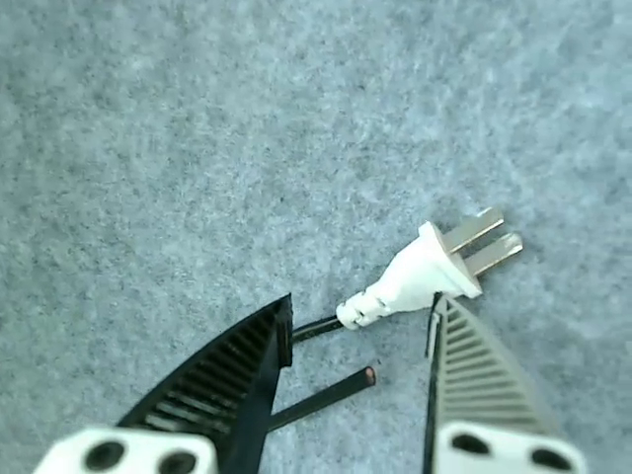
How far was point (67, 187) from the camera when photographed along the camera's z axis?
145mm

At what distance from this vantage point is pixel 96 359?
0.171 meters

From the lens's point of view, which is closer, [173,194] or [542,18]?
[542,18]

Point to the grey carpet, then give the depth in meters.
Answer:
[197,118], 0.127 meters

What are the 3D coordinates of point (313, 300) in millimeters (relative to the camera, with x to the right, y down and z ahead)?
(-1, 20, 141)

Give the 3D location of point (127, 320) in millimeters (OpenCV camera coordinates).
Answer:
(-67, 30, 160)

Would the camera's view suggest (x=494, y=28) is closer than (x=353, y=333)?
Yes

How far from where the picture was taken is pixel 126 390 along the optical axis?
0.174 m

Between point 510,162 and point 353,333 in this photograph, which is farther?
point 353,333

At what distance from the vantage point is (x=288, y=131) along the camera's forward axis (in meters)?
0.123

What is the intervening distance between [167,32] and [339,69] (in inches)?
1.88

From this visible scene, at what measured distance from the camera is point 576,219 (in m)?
0.116

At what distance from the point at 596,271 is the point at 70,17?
0.525ft

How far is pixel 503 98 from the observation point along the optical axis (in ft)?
0.357

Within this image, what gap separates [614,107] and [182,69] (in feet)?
0.359

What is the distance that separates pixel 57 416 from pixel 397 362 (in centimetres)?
14.6

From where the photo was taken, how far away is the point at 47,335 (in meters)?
0.172

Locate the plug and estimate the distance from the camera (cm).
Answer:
[416,273], 12.3 cm

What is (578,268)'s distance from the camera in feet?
0.394
